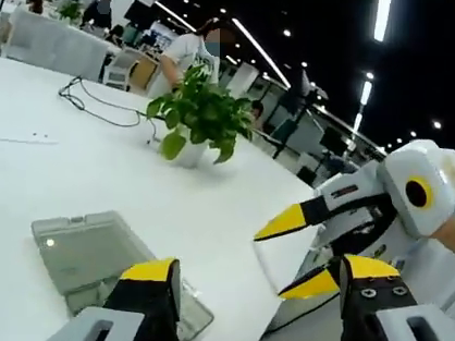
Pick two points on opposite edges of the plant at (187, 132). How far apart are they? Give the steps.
Actual span: about 28.0 cm
Opposite edges: (164, 156), (227, 92)
Span in the image = sqrt((227 - 164)^2 + (156 - 92)^2) = 90 px
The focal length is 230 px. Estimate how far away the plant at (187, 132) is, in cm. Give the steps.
Distance = focal length * actual span / span in the image = 230 * 28.0 / 90 = 71.6 cm
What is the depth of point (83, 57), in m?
0.83
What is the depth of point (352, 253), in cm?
17.8
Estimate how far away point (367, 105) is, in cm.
495.6
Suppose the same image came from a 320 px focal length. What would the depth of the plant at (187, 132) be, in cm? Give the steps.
Distance = focal length * actual span / span in the image = 320 * 28.0 / 90 = 99.6 cm
